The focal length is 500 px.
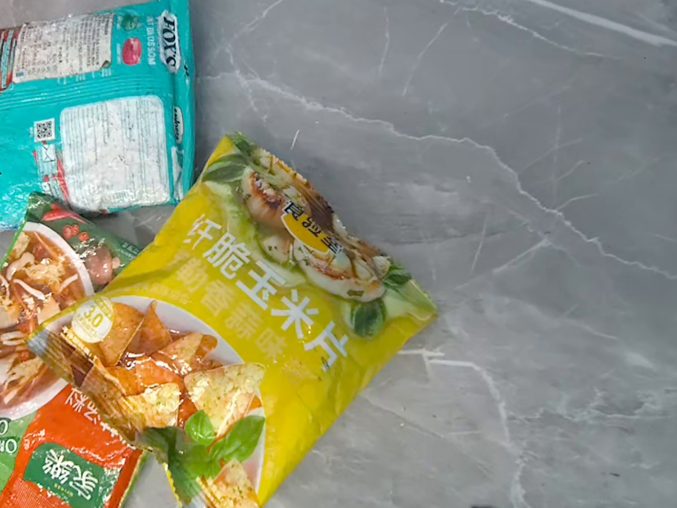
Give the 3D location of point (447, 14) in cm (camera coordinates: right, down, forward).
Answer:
(5.7, -12.8, 30.7)

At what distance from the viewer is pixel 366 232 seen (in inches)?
10.58

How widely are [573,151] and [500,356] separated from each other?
0.10 metres

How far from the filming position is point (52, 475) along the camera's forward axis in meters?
0.22

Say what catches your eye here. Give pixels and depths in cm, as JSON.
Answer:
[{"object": "yellow chip bag", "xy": [260, 312], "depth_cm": 20.8}, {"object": "green-orange packet", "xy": [28, 419], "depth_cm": 21.8}]

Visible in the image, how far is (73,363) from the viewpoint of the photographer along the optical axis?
201mm

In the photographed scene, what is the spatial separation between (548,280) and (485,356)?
0.151 feet

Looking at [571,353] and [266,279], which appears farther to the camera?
[571,353]

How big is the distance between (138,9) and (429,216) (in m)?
0.21

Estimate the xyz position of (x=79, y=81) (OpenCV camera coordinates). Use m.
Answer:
(-0.147, -0.093, 0.258)

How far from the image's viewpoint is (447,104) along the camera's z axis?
29.1cm

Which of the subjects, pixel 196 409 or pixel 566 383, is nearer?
pixel 196 409

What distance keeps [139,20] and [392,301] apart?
0.21m

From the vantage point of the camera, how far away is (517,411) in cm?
24.8

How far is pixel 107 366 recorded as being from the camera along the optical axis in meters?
0.20

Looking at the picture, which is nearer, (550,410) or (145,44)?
(550,410)

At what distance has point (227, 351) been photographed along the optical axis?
0.672 ft

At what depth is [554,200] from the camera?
0.28 meters
